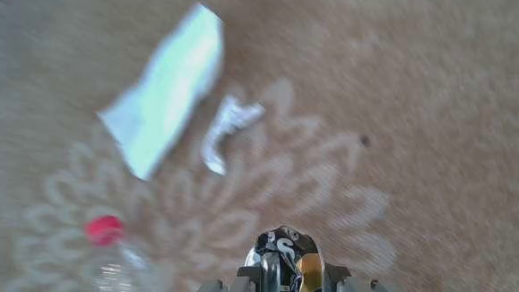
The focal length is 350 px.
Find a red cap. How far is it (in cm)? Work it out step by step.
Location: (105, 229)
Opposite edges: (100, 217), (109, 244)
Size in pixels = sqrt((109 - 100)**2 + (244 - 217)**2) = 28 px
Real size ~ 2.9 cm
Depth = focal length * real size / size in pixels = 350 * 2.9 / 28 = 36.2 cm
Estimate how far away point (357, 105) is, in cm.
33.0
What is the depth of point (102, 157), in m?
0.413
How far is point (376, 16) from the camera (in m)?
0.348
